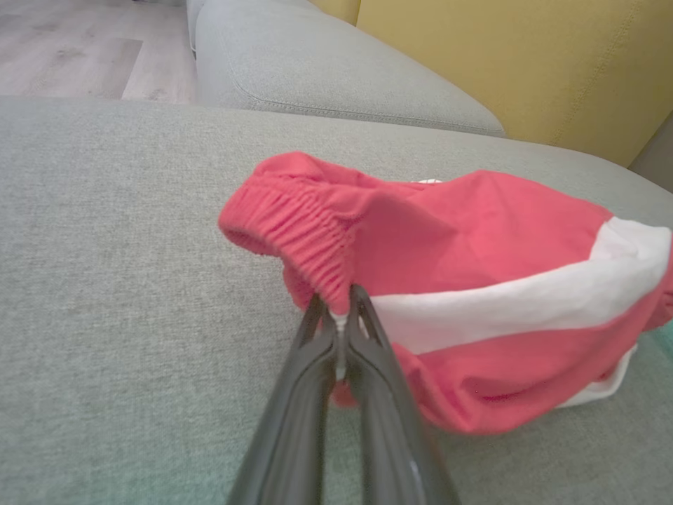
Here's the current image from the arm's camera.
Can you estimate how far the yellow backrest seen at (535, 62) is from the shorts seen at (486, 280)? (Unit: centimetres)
approx. 78.0 centimetres

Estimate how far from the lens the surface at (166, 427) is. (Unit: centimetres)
approx. 10.6 centimetres

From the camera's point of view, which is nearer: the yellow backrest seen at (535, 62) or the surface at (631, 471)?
the surface at (631, 471)

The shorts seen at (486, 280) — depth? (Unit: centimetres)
approx. 11.4 centimetres

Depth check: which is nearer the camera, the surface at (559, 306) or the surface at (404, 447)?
the surface at (404, 447)

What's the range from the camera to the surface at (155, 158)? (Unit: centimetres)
approx. 21.8 centimetres

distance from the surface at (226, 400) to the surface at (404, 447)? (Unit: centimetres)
approx. 7.9 centimetres

